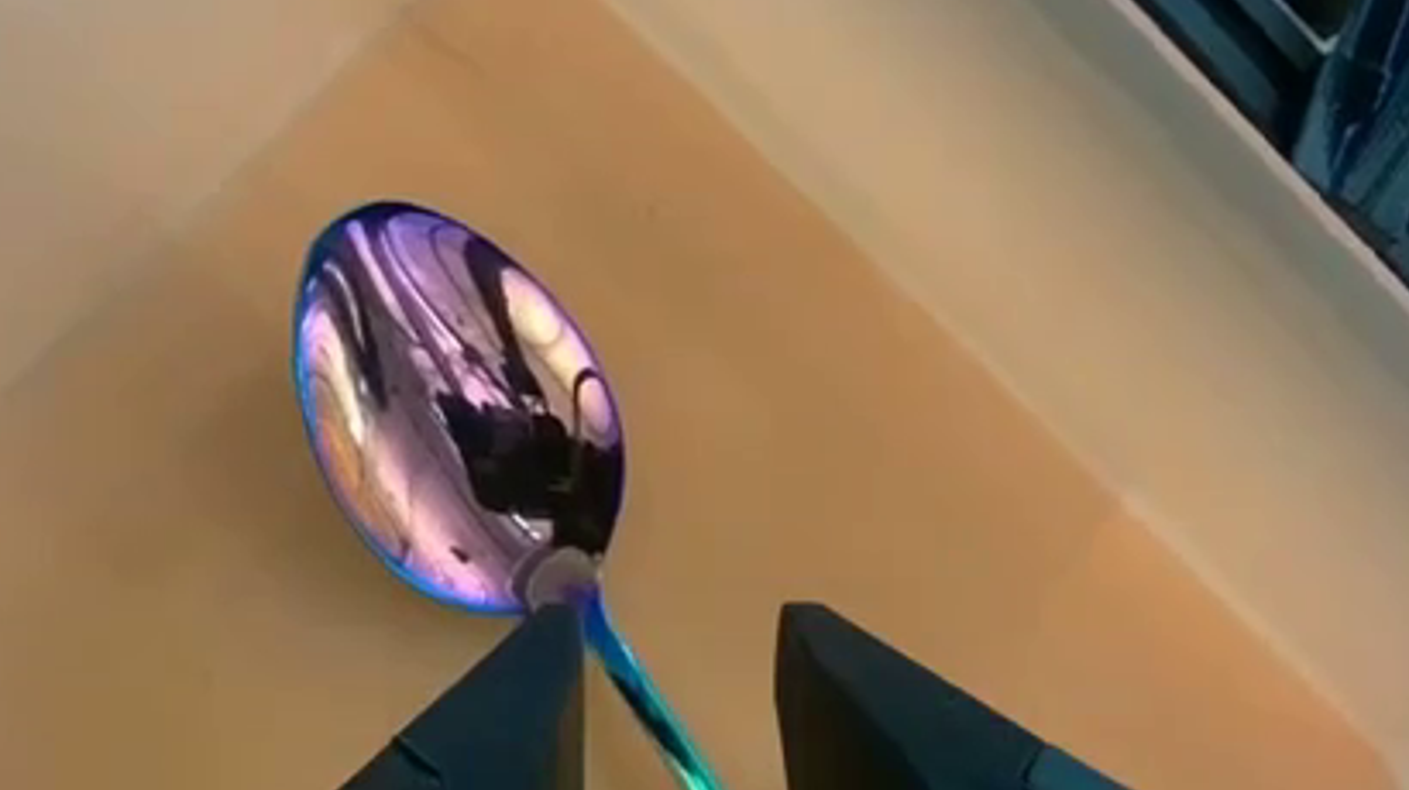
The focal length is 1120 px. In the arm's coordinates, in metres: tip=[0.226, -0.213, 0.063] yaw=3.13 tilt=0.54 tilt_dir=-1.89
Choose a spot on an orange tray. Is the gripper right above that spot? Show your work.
Orange tray: pixel (1156, 688)
Where the gripper would land: (585, 658)
Error right in the image ≈ 0.104 m
Error up in the image ≈ -0.006 m
Image right, in the arm's axes = (cos(yaw), sin(yaw)) = (cos(3.13), sin(3.13)) = (-1.000, 0.012)
Image up, in the arm's axes = (-sin(yaw), cos(yaw)) = (-0.012, -1.000)
Move = error right × image right + error up × image up = 0.104 × (-1.000, 0.012) + (-0.006) × (-0.012, -1.000) = (-0.104, 0.007) m
Target = tip + move = (0.226, -0.213) + (-0.104, 0.007) = (0.122, -0.206) m
Distance to move = √((-0.104)² + 0.007²) = 0.104 m
Lined up (within 0.02 m)? 0.104 ≥ 0.02, so no
